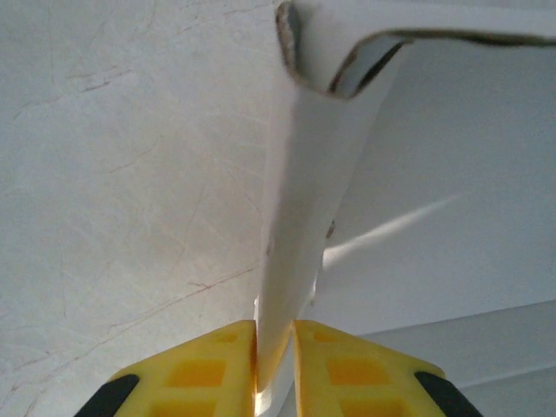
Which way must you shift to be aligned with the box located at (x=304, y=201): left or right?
Right.
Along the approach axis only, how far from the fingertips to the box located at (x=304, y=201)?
44 mm.
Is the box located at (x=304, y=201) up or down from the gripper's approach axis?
Up.
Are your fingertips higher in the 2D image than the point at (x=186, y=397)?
Yes.
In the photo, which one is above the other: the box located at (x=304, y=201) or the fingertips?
The box located at (x=304, y=201).
